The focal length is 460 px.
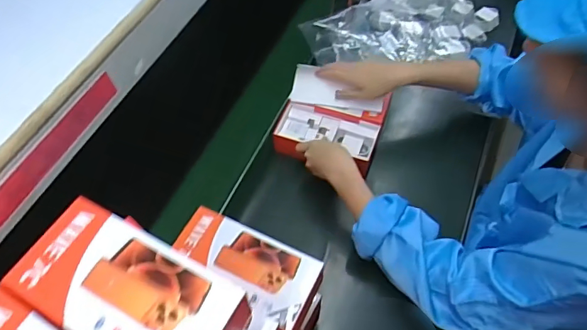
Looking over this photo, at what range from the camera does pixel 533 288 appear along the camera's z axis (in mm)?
521

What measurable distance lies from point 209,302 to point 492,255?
1.261 feet

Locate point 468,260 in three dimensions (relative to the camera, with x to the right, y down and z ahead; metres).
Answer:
(0.228, 0.124, 0.594)

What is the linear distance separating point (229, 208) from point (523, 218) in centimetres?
46.7

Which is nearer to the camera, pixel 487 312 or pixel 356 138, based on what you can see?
pixel 487 312

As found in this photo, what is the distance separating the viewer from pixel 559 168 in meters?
0.605

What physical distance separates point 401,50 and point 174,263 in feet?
2.602

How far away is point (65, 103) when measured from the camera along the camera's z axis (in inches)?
16.35

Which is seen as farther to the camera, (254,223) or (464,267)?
(254,223)

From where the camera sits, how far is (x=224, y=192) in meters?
0.832

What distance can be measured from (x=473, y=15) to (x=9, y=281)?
1.061 meters

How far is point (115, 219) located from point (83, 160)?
1.218 feet

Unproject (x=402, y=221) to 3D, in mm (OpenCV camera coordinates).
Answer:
(159, 82, 665)

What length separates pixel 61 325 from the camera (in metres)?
0.349

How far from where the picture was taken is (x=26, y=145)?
0.387 meters

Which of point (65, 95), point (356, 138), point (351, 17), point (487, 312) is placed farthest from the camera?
point (351, 17)

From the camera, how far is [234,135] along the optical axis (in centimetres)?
91.3

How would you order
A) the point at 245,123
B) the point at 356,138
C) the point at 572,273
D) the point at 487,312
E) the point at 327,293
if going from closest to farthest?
the point at 572,273 < the point at 487,312 < the point at 327,293 < the point at 356,138 < the point at 245,123

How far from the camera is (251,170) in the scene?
2.805 feet

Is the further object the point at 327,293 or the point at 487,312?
the point at 327,293

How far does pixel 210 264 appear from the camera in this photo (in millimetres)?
554

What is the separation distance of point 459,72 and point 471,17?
12.17 inches

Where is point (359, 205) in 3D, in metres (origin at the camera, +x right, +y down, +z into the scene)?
(0.100, 0.061, 0.688)
